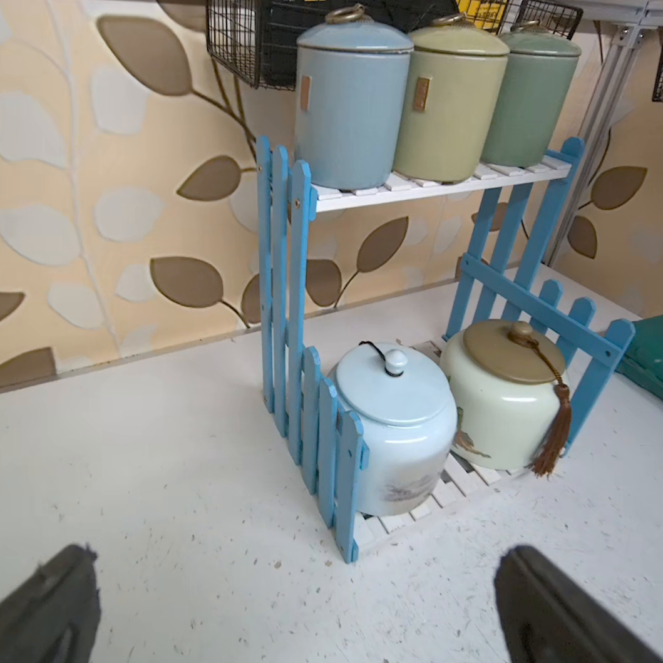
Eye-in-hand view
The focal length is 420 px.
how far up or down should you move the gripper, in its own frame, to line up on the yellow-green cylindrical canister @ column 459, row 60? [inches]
4.4 up

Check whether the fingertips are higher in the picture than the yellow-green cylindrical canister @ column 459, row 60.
no

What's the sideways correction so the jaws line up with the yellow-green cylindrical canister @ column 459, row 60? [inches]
4.3 right

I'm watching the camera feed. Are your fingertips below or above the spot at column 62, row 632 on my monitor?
above

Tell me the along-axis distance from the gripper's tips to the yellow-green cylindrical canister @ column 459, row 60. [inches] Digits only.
10.8

